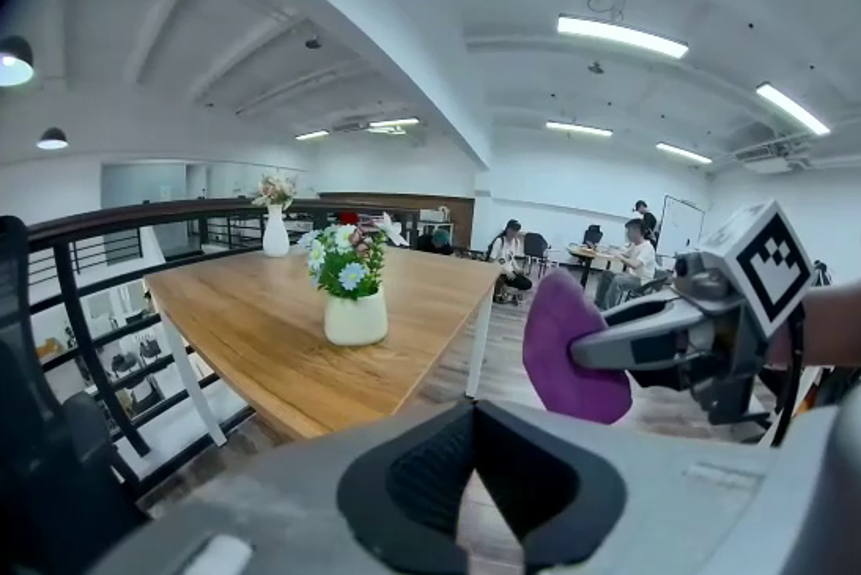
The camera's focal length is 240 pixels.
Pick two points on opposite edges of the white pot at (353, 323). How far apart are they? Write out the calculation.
True size ≈ 9.3 cm
Edge pixels: (325, 322), (386, 315)
Size in the image = √((386 − 325)² + (322 − 315)²) = 61 px
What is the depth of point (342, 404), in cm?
23.3
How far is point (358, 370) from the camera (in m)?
0.29
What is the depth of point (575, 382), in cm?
17.5
